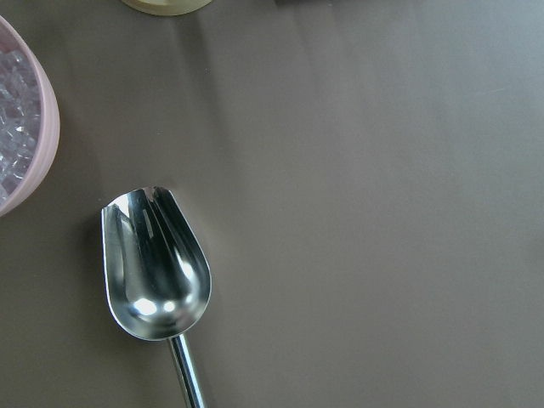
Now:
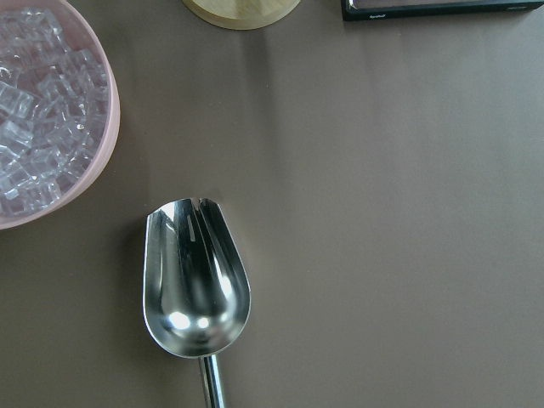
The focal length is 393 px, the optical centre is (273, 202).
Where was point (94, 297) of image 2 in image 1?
[60, 295]
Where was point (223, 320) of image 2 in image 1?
[188, 301]
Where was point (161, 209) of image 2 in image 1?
[115, 202]
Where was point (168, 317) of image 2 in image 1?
[134, 304]
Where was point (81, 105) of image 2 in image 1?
[19, 107]
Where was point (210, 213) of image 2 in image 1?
[163, 201]
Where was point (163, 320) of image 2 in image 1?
[129, 308]
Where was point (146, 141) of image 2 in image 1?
[92, 136]
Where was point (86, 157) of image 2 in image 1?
[26, 157]
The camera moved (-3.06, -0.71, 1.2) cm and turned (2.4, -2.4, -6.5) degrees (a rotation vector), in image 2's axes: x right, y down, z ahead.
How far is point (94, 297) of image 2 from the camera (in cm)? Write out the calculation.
Match in image 1: (60, 295)
Lens distortion: small
Corrected for the turn = (60, 295) rotated by (-2.4, 2.4, 6.5) degrees = (69, 287)
Shift in x = 69 − 94 = -25 px
Pixels from centre = 69 − 273 = -204 px
Depth = (focal length × move right − pixels from centre × move ahead) ÷ shift = (393 × (-3.06) − (-204) × 1.2) ÷ (-25) = (-1202.58 − (-244.8)) ÷ (-25) = -957.78 ÷ (-25) = 38.3 cm
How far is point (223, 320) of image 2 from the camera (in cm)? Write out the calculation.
Match in image 1: (188, 301)
Lens distortion: small
Corrected for the turn = (188, 301) rotated by (-2.4, 2.4, 6.5) degrees = (193, 308)
Shift in x = 193 − 223 = -30 px
Pixels from centre = 193 − 273 = -80 px
Depth = (focal length × move right − pixels from centre × move ahead) ÷ shift = (393 × (-3.06) − (-80) × 1.2) ÷ (-30) = (-1202.58 − (-96)) ÷ (-30) = -1106.58 ÷ (-30) = 36.9 cm
